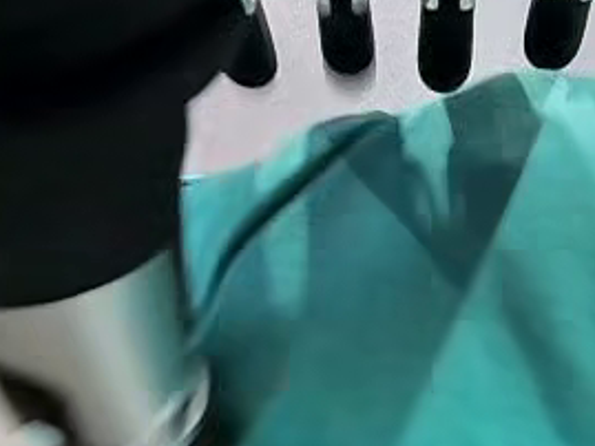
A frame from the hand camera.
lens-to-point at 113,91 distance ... 7 cm
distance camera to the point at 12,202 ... 8 cm
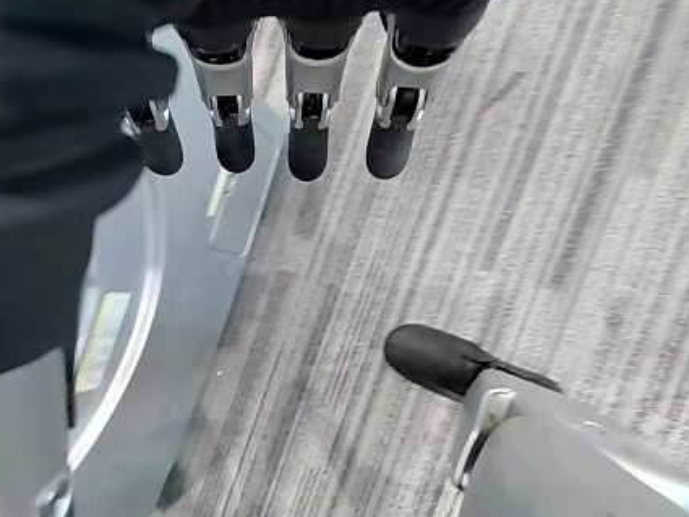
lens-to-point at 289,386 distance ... 61 cm
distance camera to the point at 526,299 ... 58 cm
